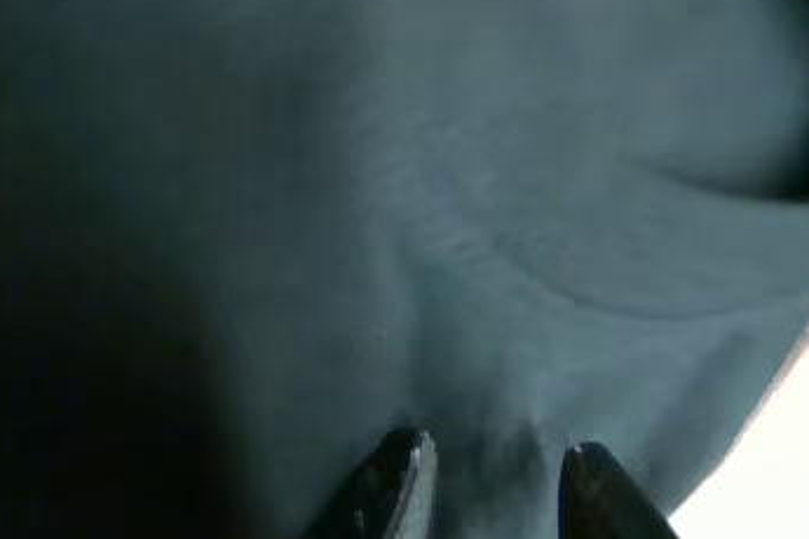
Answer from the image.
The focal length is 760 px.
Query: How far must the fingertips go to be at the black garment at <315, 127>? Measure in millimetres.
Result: 53 millimetres
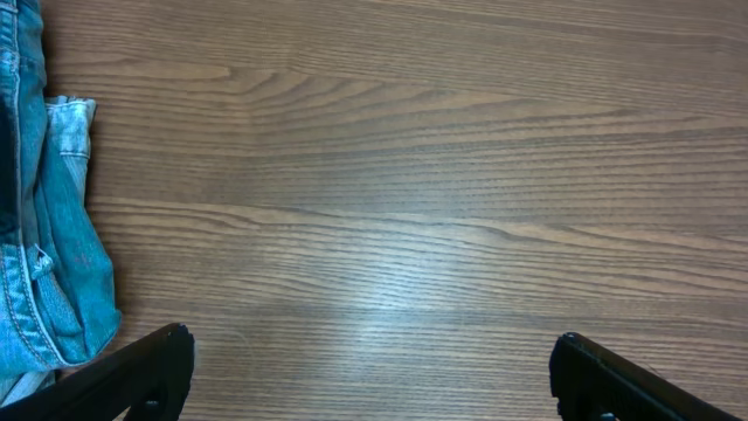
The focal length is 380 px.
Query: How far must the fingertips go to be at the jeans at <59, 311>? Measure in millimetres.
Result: 200 millimetres
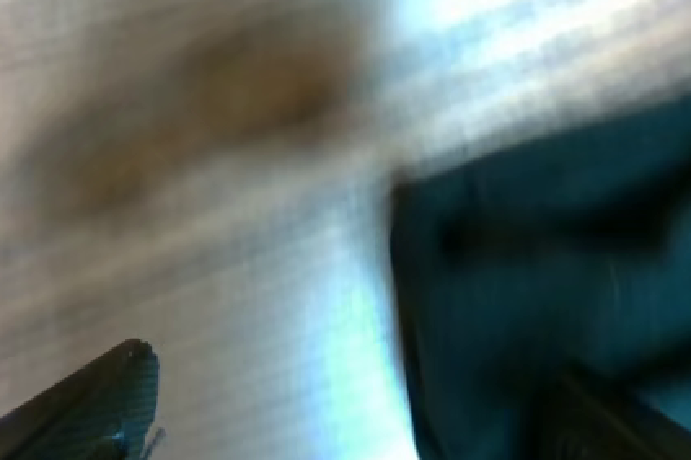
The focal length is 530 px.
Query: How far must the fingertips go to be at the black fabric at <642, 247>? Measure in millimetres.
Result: 75 millimetres
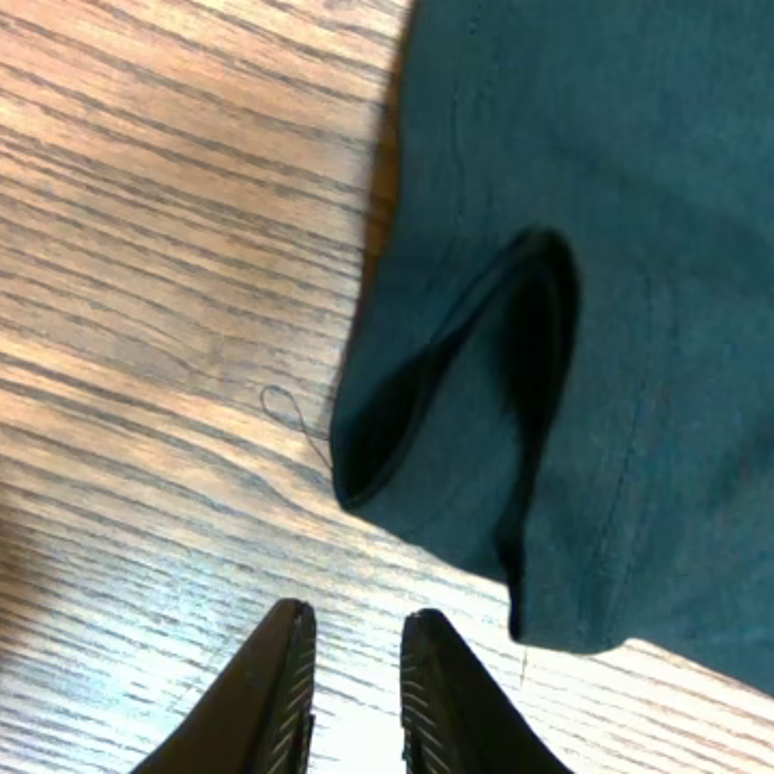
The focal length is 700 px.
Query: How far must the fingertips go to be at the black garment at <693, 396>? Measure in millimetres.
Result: 97 millimetres
